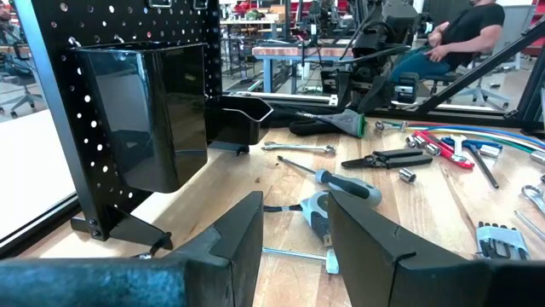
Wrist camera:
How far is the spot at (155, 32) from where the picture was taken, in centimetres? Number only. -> 32.6
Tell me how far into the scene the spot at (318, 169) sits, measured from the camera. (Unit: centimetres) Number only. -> 46.2
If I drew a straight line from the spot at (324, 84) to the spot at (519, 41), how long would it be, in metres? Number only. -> 0.432
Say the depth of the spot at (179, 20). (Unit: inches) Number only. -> 14.3
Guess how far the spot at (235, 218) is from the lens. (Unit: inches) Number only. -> 3.1
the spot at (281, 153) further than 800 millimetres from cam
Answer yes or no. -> No.
